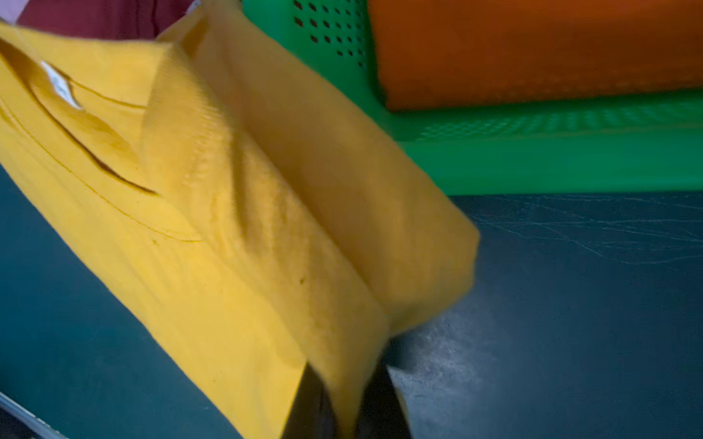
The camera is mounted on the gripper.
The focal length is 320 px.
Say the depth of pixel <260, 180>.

The distance from the camera to pixel <260, 180> is 8.3 cm.

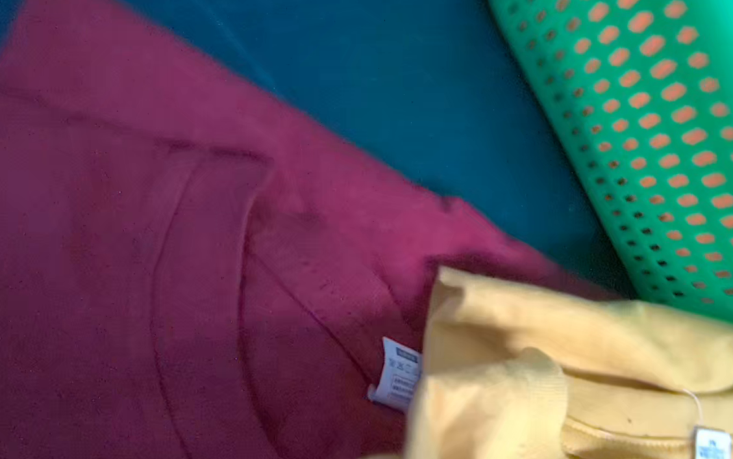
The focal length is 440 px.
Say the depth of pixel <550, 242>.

The distance from the camera to pixel <550, 242> is 18.3 cm.

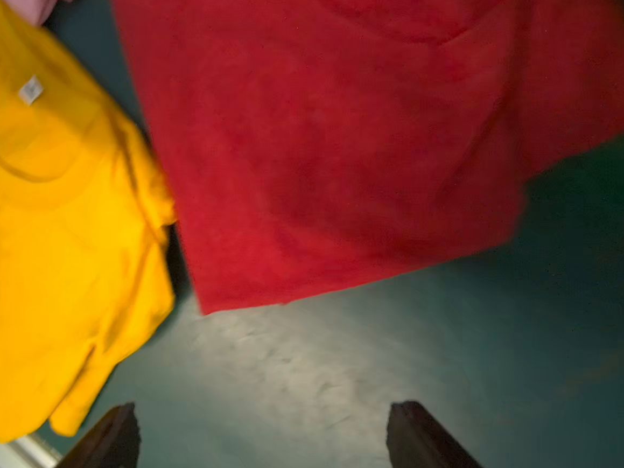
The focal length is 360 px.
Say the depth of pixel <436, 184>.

The distance from the camera to pixel <436, 184> is 19.0 cm.

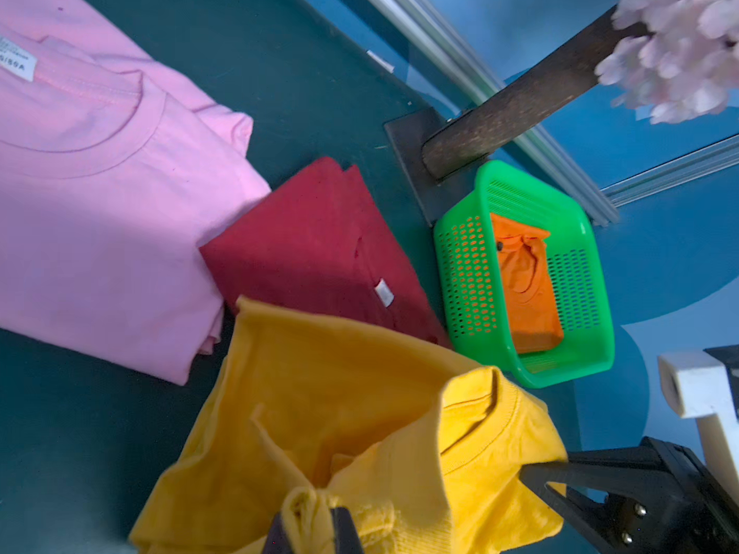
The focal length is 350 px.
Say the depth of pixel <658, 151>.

The distance from the camera to pixel <658, 151> is 77.9 cm.

